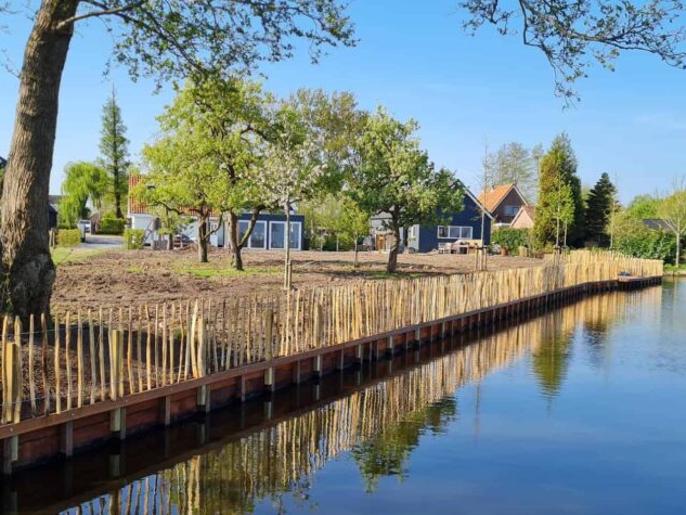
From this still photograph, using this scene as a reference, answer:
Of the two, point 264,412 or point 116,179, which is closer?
point 264,412

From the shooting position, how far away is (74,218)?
65132mm

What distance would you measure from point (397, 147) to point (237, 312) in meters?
19.9

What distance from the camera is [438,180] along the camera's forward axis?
32333 mm

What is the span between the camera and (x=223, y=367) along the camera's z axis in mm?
12181

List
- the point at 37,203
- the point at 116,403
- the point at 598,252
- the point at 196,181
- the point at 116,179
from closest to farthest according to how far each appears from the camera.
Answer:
the point at 116,403 → the point at 37,203 → the point at 196,181 → the point at 598,252 → the point at 116,179

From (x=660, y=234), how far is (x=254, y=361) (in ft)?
170

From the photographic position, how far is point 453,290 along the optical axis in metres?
21.7

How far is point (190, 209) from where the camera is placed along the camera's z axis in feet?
102

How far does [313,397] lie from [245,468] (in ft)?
13.8

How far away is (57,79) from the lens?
11672mm

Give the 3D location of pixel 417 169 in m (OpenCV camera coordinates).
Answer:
(2.92, -3.43, 31.61)

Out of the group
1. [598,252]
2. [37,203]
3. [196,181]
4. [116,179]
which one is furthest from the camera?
[116,179]

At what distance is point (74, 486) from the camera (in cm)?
857

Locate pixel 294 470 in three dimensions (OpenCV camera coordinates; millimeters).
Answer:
(-601, 2617, 9791)

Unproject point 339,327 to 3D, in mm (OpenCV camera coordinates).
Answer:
(-64, 1363, 15457)

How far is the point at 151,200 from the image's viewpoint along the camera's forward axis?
2997 centimetres

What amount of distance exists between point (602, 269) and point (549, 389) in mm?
27692

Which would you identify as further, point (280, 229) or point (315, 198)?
point (280, 229)

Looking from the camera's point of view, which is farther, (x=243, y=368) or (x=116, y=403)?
(x=243, y=368)

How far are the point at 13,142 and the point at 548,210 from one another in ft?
157

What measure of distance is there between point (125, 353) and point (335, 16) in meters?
5.89

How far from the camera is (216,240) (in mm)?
51031
